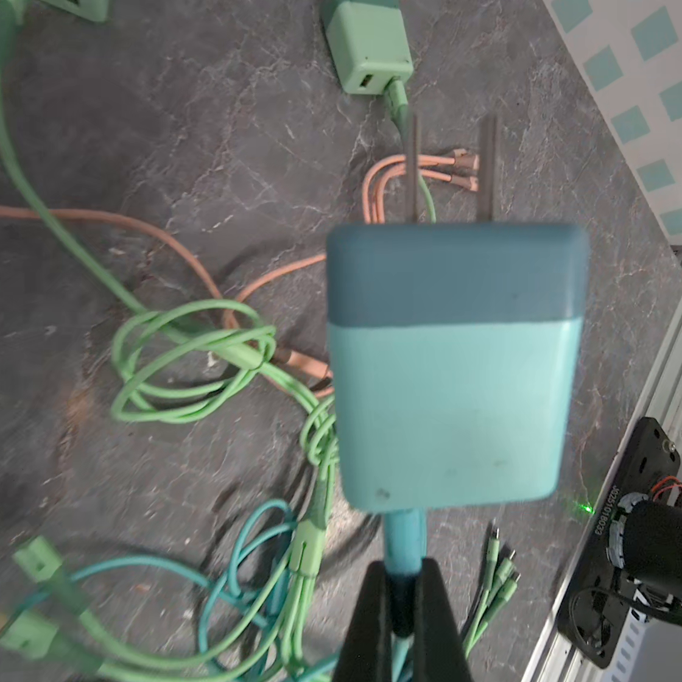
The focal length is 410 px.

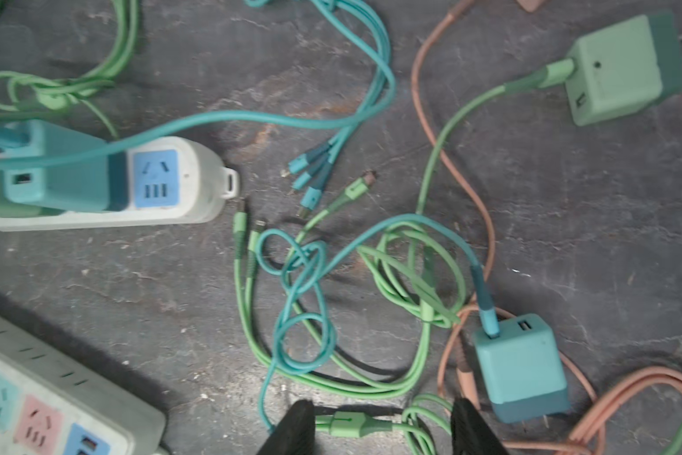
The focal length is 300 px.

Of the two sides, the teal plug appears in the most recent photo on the right.
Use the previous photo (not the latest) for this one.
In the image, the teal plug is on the right.
